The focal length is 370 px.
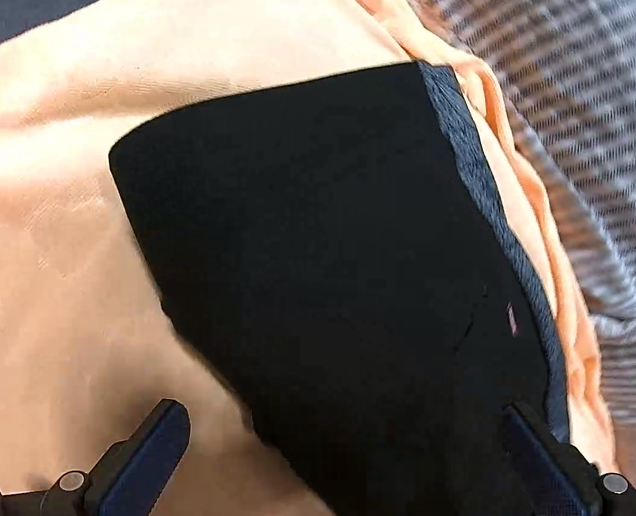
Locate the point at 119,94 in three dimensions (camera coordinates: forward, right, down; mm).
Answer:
(109, -69, -58)

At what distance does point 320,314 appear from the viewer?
13.3cm

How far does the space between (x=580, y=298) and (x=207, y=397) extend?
0.308m

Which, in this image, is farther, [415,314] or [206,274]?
[415,314]

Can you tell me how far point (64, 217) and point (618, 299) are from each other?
378 millimetres

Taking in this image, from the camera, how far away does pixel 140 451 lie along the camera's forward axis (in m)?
0.073

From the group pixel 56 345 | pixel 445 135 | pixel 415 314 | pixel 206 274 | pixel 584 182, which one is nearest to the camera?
pixel 56 345

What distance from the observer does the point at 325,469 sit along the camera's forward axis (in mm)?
128

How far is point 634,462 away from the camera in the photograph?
12.40 inches

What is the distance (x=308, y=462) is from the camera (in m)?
0.127

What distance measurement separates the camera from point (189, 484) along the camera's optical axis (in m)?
0.100

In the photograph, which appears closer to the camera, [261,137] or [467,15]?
[261,137]

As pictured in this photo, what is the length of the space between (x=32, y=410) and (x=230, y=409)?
0.214 feet

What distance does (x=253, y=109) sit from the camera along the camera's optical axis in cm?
13.7

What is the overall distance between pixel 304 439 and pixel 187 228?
8.5 cm

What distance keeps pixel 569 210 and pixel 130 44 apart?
11.97 inches

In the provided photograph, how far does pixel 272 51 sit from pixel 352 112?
4.6 centimetres

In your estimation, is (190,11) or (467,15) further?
(467,15)

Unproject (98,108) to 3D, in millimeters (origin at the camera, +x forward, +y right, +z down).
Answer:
(105, -75, -53)

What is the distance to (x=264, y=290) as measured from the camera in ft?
0.410

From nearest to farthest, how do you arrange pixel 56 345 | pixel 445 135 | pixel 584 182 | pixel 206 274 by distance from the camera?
pixel 56 345, pixel 206 274, pixel 445 135, pixel 584 182

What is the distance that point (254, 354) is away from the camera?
12.2cm

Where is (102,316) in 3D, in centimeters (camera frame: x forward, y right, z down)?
(9.7, -6.4, 1.6)
